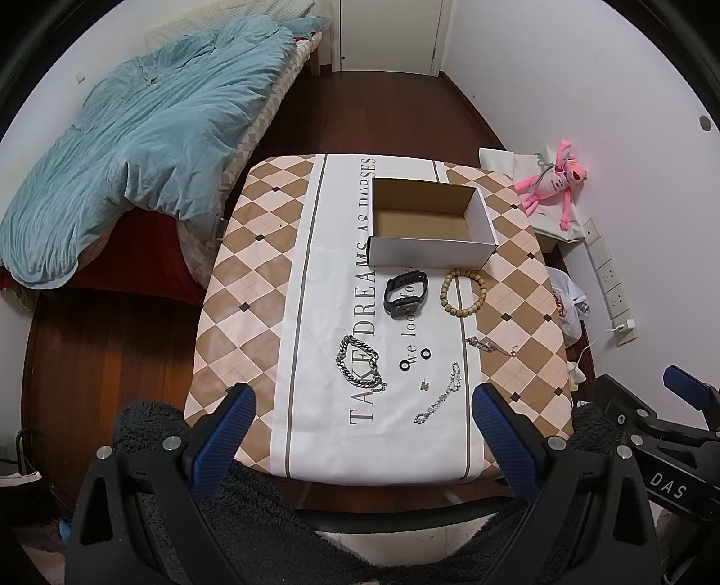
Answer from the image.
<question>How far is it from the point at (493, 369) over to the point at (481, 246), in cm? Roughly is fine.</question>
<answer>17 centimeters</answer>
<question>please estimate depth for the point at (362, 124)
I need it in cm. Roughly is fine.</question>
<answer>130 centimeters</answer>
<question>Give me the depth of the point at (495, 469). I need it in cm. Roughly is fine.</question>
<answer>29 centimeters</answer>
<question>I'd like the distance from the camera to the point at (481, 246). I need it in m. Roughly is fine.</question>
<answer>0.35 meters</answer>
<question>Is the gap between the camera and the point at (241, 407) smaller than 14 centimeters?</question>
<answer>Yep</answer>
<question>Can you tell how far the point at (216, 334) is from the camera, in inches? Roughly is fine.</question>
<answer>14 inches</answer>
